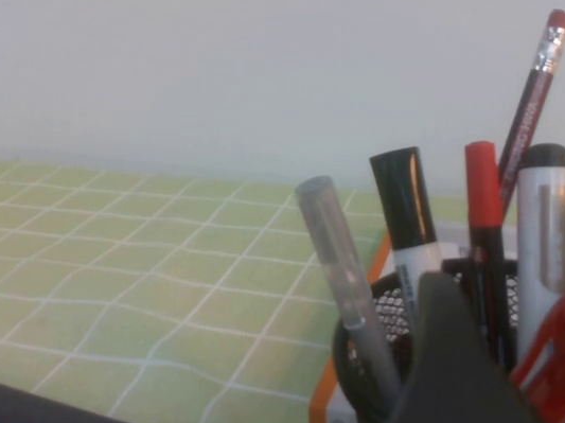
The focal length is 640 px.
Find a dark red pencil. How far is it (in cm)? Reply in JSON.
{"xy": [534, 89], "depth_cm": 20.4}
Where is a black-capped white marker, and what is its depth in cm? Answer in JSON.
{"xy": [406, 207], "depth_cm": 20.2}
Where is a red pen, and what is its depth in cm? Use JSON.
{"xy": [483, 217], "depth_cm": 19.8}
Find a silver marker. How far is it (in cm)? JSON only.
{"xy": [545, 228], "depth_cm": 19.2}
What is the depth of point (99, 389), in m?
0.33
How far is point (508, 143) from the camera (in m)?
0.21
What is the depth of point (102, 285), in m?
0.42
